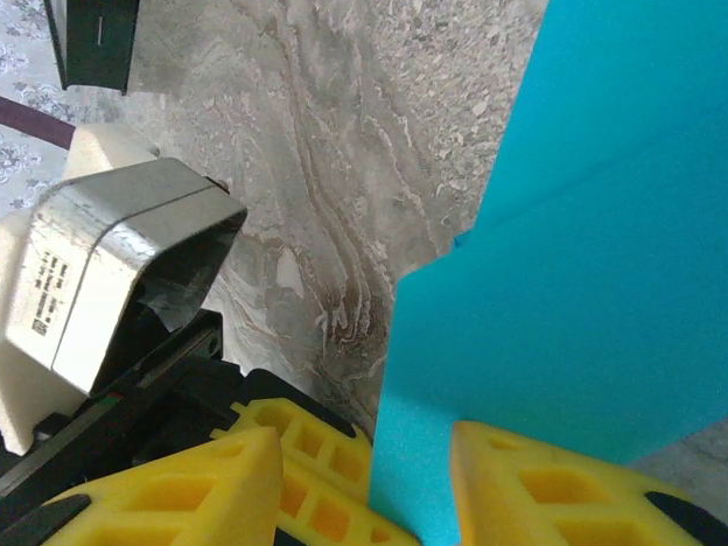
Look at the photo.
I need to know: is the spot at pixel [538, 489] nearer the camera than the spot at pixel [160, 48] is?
Yes.
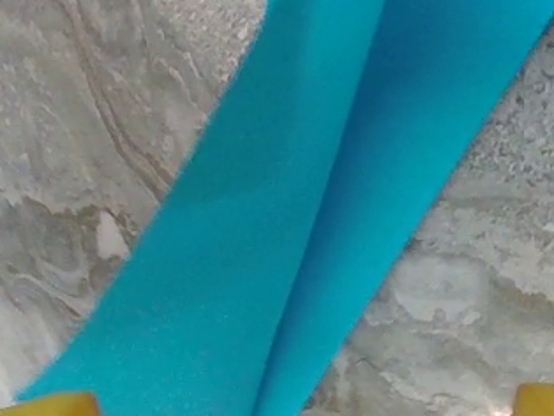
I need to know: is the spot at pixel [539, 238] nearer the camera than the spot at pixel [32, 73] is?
Yes.
